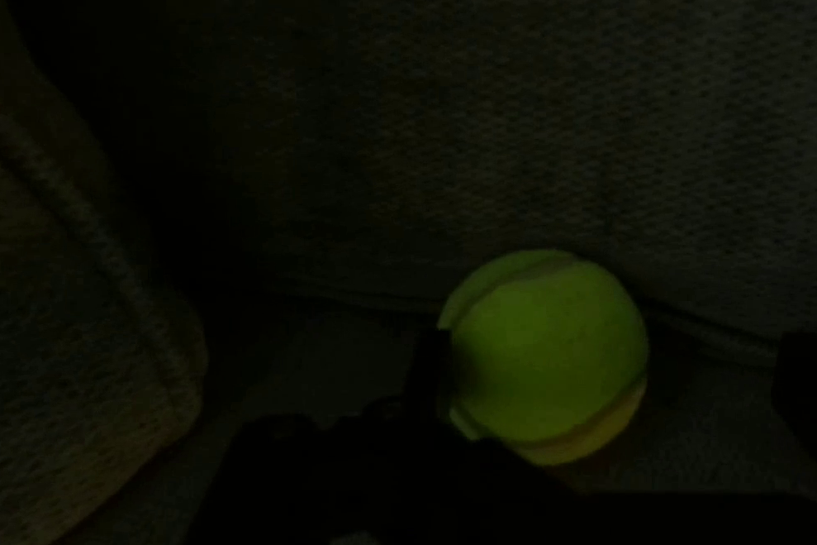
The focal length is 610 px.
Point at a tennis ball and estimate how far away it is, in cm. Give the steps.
Location: (543, 320)
Opposite edges: (532, 249), (558, 463)
Span in the image = √((558 - 532)² + (463 - 249)²) = 216 px
Real span ≈ 5.9 cm
Distance = focal length × real span / span in the image = 610 × 5.9 / 216 = 16.7 cm
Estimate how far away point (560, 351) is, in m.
0.154
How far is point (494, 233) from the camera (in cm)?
18.0
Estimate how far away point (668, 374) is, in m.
0.192
